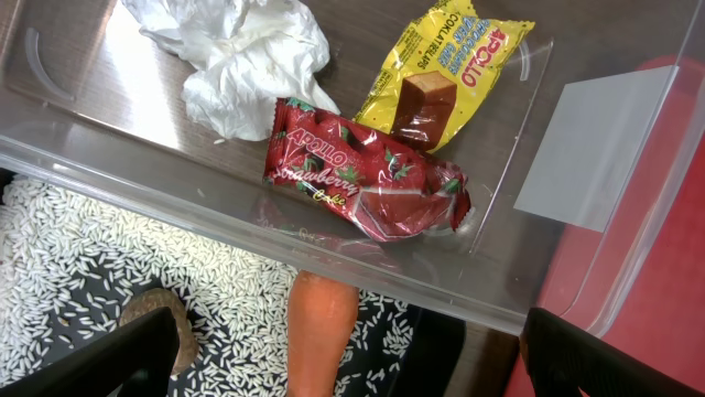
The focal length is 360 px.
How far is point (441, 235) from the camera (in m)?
0.234
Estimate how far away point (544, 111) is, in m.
0.225
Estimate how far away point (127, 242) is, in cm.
19.8
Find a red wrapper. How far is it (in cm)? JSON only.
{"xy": [390, 188], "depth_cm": 18.6}
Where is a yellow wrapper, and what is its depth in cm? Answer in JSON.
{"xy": [454, 49], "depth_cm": 18.6}
